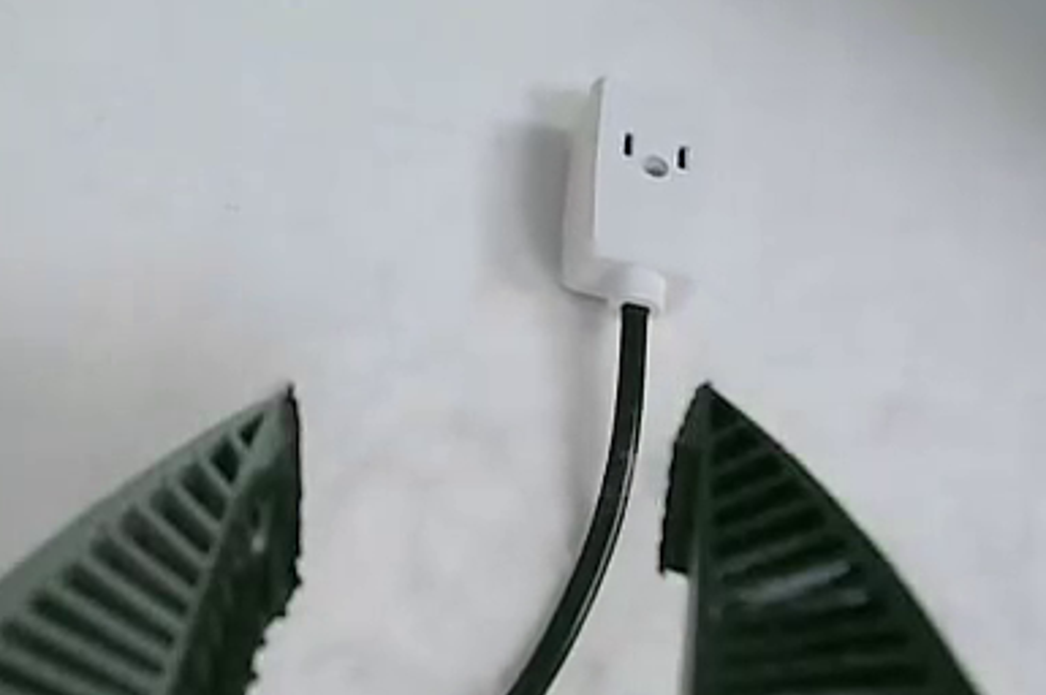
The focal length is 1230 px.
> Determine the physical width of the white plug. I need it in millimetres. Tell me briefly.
Close to 25 mm.
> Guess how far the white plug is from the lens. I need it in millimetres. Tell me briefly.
About 243 mm from the camera.
